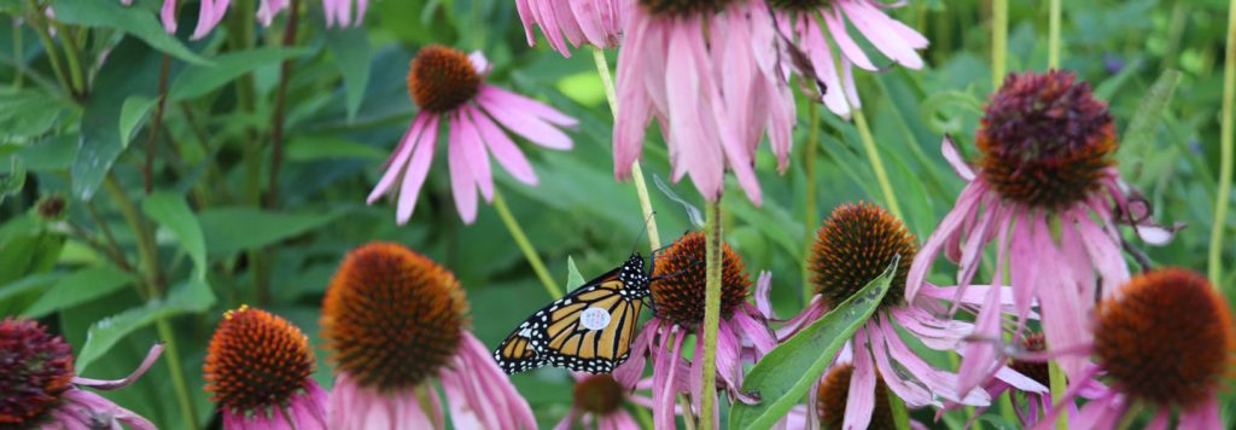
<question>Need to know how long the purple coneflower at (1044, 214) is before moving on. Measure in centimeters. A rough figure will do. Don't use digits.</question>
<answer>Eight centimetres</answer>
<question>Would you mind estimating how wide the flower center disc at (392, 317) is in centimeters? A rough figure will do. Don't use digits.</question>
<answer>Three centimetres</answer>
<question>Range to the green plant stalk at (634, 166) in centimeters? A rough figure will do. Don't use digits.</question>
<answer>Fifty centimetres</answer>
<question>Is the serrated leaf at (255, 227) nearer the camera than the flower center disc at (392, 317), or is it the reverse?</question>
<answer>The flower center disc</answer>
